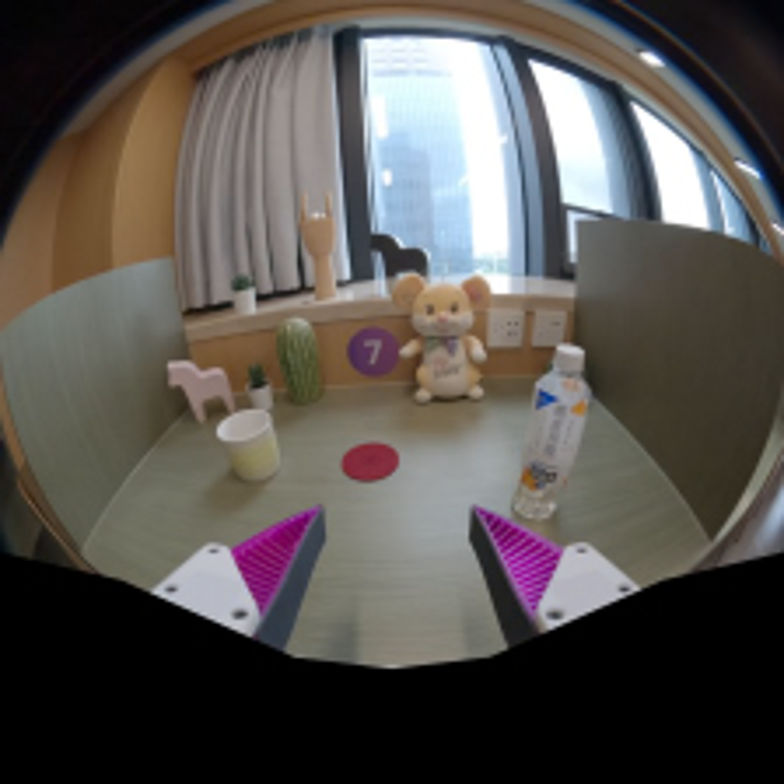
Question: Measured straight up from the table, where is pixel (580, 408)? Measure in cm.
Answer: 16.1 centimeters

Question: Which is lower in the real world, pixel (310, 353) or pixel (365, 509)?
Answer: pixel (365, 509)

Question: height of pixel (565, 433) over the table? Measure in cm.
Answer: 13.4 centimeters

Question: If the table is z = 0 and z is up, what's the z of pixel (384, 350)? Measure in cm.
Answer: 8.4 centimeters

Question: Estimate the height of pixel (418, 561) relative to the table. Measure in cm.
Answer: 0.0 centimeters

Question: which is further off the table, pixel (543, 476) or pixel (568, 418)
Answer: pixel (568, 418)

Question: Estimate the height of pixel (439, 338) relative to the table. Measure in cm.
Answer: 13.1 centimeters

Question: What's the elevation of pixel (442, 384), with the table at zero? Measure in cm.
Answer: 4.1 centimeters

